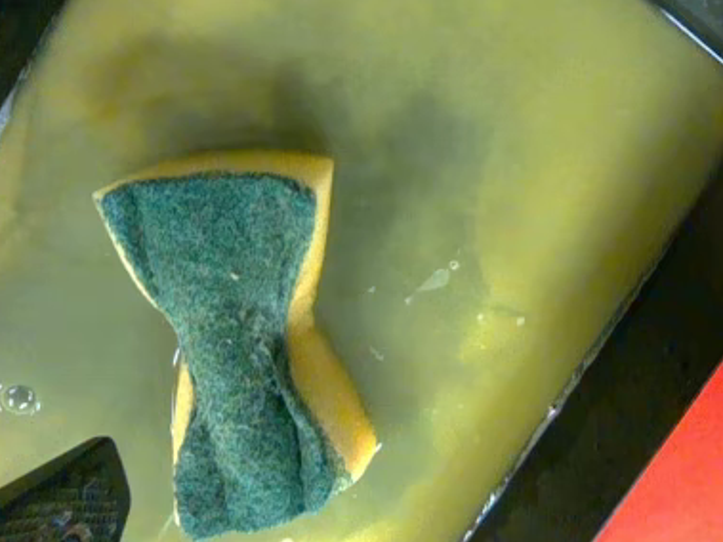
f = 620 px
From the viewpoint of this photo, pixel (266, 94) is 16.5 centimetres away.
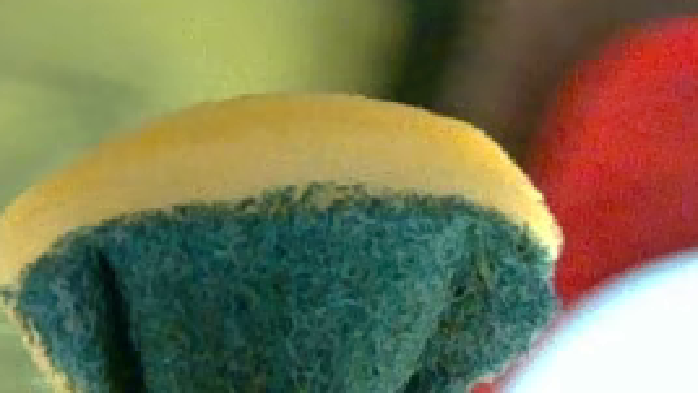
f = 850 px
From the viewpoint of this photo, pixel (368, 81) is 24.1 centimetres away.
